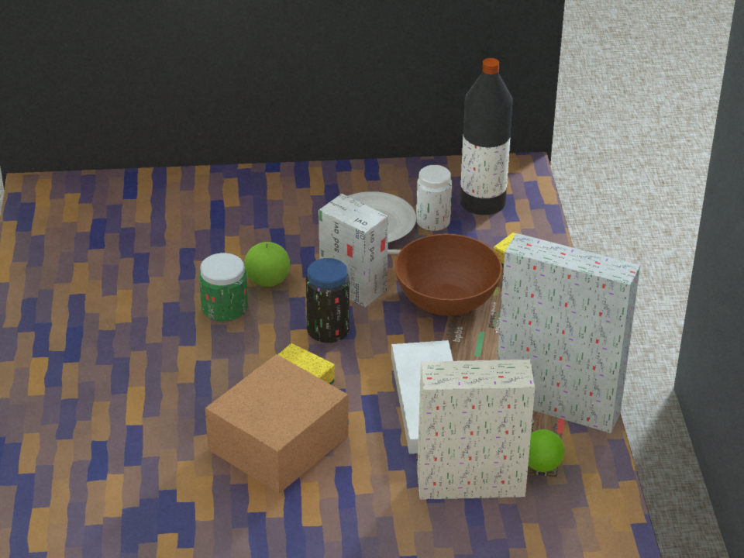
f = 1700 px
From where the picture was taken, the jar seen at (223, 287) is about 2.93 m away.
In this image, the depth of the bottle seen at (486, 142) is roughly 3.13 m.
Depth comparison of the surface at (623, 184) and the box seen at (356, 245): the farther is the surface at (623, 184).
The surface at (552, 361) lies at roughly 2.73 m from the camera.
